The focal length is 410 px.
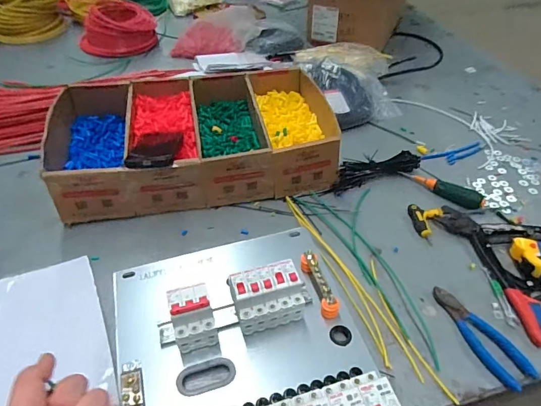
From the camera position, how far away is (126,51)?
130.3cm

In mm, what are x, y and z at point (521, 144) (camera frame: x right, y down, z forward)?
(589, -137, 952)

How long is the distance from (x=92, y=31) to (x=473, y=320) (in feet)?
4.294

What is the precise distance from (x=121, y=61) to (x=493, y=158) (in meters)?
1.099

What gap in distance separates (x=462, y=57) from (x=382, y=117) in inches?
20.10

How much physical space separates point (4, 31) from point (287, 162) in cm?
116.8

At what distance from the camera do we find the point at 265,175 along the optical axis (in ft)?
2.388

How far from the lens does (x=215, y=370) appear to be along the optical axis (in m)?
0.528

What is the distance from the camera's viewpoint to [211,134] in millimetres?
856

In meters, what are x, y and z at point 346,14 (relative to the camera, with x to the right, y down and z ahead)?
(0.230, -0.565, 1.218)

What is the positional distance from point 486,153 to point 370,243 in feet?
1.366

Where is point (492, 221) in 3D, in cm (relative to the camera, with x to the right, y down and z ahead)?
(41.7, 3.6, 76.2)

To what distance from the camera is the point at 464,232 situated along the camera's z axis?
2.347 feet

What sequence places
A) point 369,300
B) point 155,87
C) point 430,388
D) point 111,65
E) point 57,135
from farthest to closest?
point 111,65 → point 155,87 → point 57,135 → point 369,300 → point 430,388

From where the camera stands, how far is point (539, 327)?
0.584m

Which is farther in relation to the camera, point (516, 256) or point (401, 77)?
point (401, 77)

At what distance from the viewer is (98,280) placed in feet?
2.054

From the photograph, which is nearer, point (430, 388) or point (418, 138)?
point (430, 388)

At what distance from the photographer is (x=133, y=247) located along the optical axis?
68.6cm

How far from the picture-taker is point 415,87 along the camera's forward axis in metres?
1.131

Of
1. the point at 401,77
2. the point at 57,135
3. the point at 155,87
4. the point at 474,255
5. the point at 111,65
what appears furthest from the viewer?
the point at 111,65

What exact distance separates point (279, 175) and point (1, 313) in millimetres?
473
